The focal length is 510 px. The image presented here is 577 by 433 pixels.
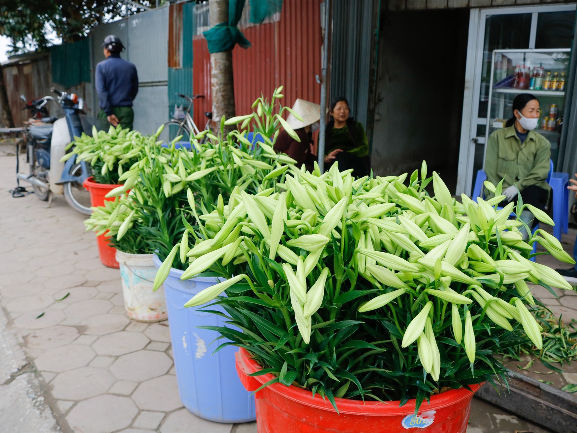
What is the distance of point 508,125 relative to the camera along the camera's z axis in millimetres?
3994

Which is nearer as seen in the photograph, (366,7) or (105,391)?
(105,391)

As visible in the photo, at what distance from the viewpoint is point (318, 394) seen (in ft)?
4.19

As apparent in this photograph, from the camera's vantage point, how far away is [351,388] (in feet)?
4.31

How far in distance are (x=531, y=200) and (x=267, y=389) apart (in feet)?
10.0

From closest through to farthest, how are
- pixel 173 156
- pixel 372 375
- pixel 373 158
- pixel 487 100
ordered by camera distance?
pixel 372 375, pixel 173 156, pixel 487 100, pixel 373 158

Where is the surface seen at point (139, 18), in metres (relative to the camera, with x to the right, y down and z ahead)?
(-2.81, -3.74, 9.59)

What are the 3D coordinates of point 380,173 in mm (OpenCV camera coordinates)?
(1238, -581, 6806)

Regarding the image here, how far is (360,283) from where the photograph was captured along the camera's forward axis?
1.30 meters

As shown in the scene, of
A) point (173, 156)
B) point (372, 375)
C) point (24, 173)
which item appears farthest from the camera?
point (24, 173)

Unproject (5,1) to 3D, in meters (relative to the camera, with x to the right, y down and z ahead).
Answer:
(-6.35, -4.83, 11.42)

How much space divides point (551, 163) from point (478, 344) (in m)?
3.28

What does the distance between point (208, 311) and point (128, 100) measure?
4.96m

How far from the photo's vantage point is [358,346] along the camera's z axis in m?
1.21

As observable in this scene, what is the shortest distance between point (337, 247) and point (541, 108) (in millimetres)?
4598

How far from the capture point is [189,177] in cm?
202

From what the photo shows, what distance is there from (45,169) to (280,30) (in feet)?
11.4

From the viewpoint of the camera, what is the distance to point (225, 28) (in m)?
4.34

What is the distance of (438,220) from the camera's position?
128cm

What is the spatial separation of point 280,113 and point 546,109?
3737 millimetres

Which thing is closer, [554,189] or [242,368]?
[242,368]

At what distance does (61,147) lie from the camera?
5.69 metres

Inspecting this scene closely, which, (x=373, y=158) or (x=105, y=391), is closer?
(x=105, y=391)
